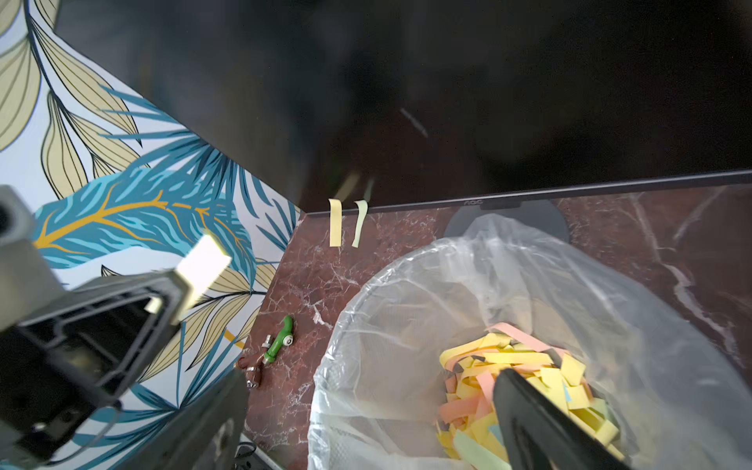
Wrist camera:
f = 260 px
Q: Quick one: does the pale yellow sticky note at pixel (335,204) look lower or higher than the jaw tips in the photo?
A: Higher.
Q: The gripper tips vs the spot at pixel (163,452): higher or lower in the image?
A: Higher.
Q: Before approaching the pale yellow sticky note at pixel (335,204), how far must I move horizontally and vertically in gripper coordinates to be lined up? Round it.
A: 6 centimetres left, 7 centimetres down.
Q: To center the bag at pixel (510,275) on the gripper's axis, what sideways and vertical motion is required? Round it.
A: 10 centimetres right, 3 centimetres down.
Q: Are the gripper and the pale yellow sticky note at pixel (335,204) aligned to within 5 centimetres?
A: No.
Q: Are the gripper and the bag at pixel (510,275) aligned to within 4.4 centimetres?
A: No.
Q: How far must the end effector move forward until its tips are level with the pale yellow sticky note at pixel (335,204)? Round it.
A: Approximately 34 centimetres.
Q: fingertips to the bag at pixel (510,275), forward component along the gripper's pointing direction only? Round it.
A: Approximately 10 centimetres.
